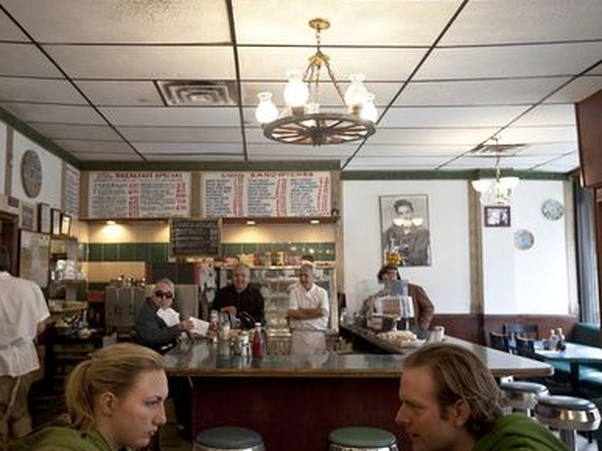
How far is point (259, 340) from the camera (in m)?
3.93
